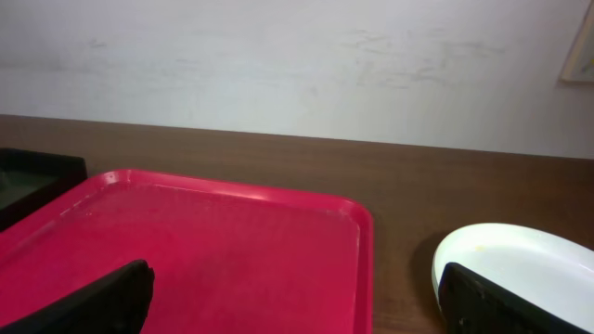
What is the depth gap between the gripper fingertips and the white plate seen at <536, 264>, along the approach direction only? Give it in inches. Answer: 6.9
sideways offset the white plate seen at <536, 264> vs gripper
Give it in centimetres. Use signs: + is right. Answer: +25.7
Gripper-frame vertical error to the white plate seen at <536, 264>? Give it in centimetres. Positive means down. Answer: +15.6
